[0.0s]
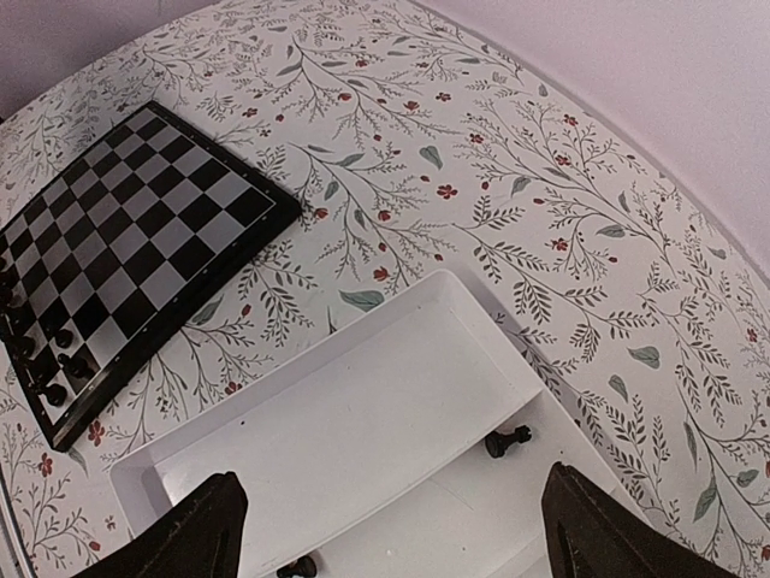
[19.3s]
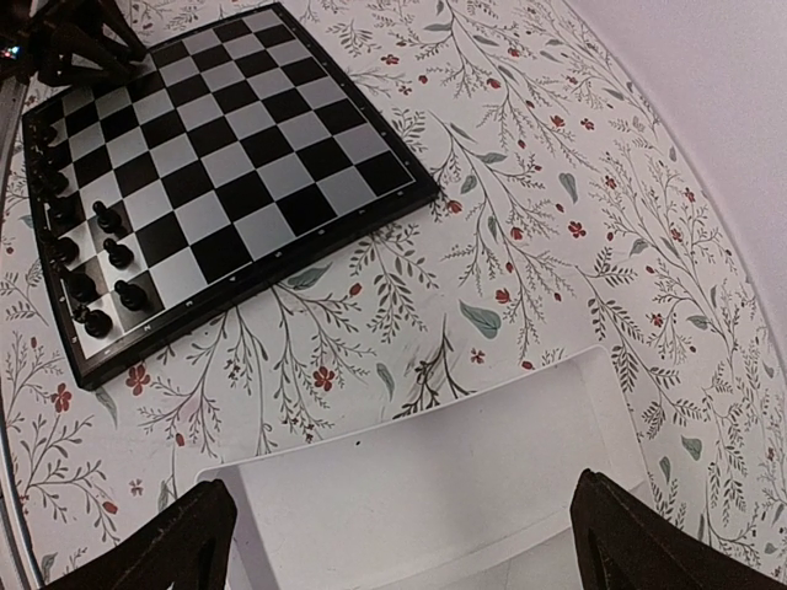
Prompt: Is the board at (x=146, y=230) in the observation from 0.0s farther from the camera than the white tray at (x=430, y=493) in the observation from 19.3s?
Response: yes

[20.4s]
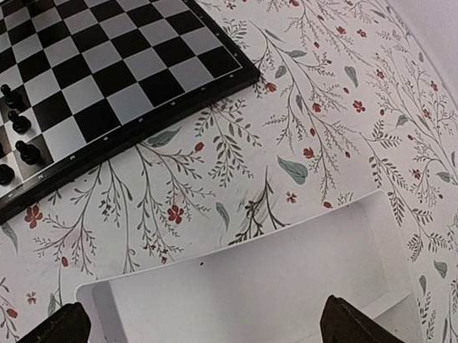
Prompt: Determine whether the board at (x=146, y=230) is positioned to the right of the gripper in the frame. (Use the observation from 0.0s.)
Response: no

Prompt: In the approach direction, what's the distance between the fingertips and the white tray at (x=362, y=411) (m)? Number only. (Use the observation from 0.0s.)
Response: 0.137

